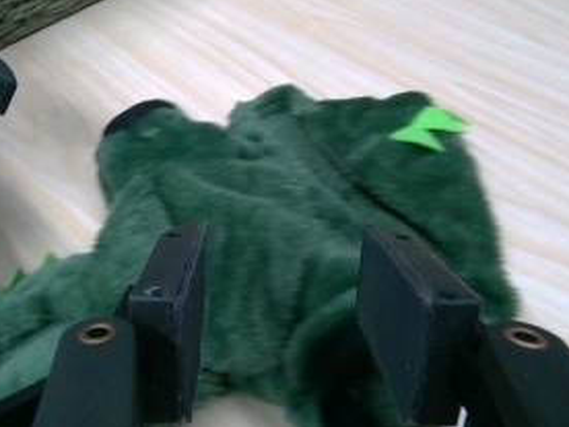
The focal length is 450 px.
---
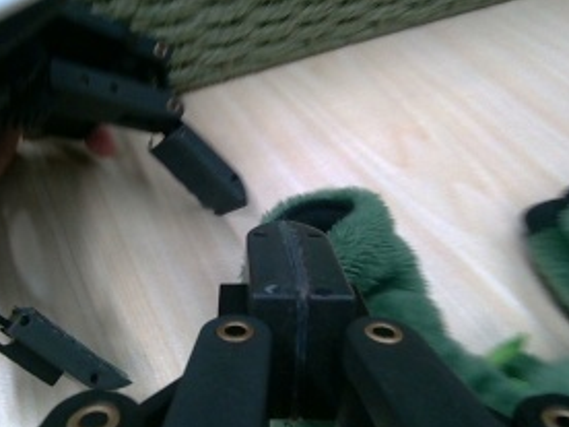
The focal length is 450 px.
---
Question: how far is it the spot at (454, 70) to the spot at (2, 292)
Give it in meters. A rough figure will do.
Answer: 0.25m

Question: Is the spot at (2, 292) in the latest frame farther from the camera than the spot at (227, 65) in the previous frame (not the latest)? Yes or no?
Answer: no

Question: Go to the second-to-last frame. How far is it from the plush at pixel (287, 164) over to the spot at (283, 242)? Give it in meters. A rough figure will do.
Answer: 0.05m

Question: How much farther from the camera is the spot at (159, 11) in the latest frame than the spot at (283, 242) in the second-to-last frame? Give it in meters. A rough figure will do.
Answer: 0.06m

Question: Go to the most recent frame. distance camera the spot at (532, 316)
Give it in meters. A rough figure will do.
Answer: 0.17m

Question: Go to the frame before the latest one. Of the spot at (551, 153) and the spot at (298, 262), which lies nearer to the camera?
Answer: the spot at (298, 262)

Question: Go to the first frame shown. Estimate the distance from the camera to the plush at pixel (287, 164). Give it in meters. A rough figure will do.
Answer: 0.19m

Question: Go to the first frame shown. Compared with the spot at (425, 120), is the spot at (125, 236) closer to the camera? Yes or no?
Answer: yes

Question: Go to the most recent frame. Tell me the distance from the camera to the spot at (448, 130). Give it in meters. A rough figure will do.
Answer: 0.23m

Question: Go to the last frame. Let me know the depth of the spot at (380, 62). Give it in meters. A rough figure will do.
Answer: 0.26m

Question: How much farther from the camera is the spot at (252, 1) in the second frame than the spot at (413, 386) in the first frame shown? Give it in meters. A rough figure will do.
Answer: 0.14m

